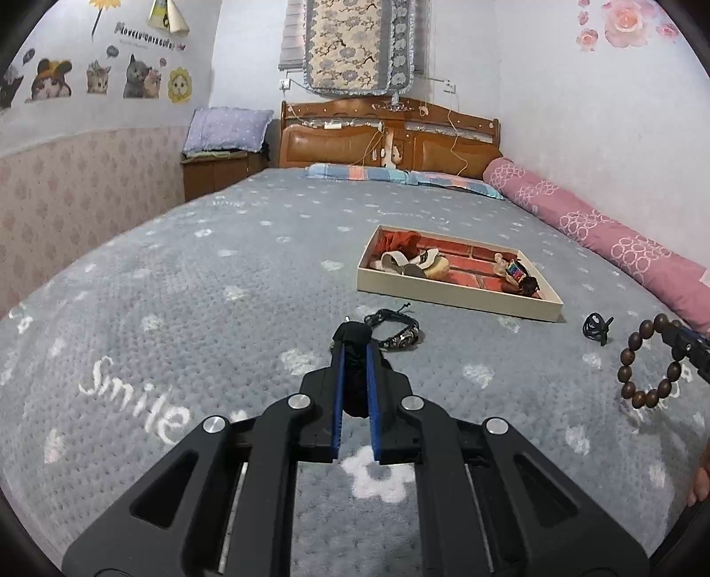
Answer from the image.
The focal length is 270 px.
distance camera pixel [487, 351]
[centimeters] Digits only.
28.8
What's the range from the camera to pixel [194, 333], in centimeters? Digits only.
26.7
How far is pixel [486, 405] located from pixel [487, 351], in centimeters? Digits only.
8.9
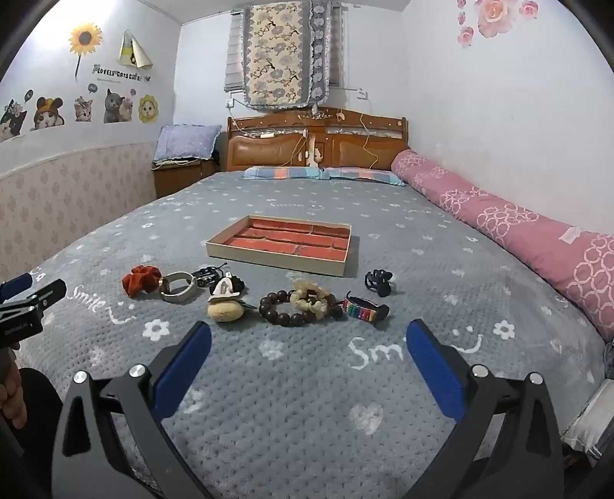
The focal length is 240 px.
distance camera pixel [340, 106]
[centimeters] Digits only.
197.5
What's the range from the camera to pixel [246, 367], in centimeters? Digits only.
25.8
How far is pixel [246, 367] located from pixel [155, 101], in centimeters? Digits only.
262.5
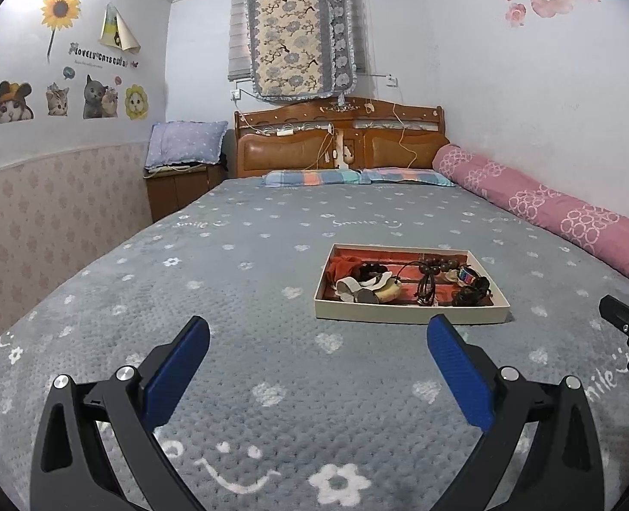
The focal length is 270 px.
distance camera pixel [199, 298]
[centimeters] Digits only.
45.5
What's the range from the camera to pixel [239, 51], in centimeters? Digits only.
170.0
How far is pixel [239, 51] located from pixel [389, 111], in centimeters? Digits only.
139.1
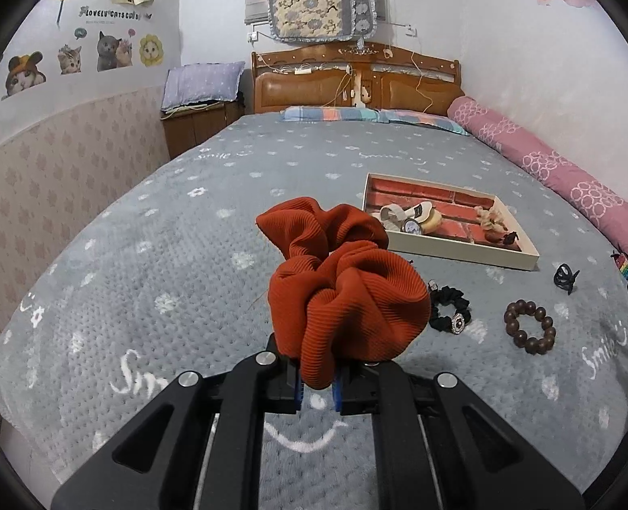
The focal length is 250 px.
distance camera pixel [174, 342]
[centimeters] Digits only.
22.6
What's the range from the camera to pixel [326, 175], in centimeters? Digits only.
60.9
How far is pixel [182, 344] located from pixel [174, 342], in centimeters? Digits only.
1.1
